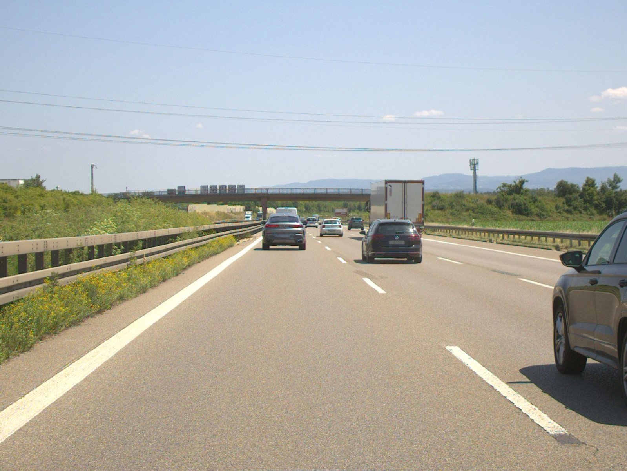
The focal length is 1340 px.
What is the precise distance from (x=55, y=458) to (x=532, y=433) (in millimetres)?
3321

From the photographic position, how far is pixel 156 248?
3125cm

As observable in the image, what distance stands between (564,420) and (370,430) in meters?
1.61

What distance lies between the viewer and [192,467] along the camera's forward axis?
8.09 meters

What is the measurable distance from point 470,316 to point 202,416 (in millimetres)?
10620

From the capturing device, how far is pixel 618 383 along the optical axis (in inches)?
446

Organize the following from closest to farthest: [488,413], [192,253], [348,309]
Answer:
[488,413] → [348,309] → [192,253]

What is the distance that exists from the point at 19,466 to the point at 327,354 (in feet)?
22.4

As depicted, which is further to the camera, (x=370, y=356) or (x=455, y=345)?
(x=455, y=345)

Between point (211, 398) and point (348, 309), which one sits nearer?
point (211, 398)

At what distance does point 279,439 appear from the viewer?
915cm

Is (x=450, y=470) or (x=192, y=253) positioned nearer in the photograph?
(x=450, y=470)

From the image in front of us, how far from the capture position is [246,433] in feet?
30.6

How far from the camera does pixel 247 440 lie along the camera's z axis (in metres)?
9.05

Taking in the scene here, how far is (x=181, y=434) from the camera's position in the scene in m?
9.31

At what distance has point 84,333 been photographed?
55.3ft

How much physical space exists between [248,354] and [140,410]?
4383 millimetres

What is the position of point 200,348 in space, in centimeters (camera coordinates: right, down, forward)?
(-128, 126, 1514)

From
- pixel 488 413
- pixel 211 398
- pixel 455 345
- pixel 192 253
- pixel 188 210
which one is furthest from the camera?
pixel 188 210

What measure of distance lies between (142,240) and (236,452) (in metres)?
23.9

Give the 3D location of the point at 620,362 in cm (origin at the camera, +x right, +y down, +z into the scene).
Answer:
(248, 101, 1084)

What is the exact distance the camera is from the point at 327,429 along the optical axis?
373 inches

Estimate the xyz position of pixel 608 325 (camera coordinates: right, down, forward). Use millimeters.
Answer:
(2527, 762, 11506)
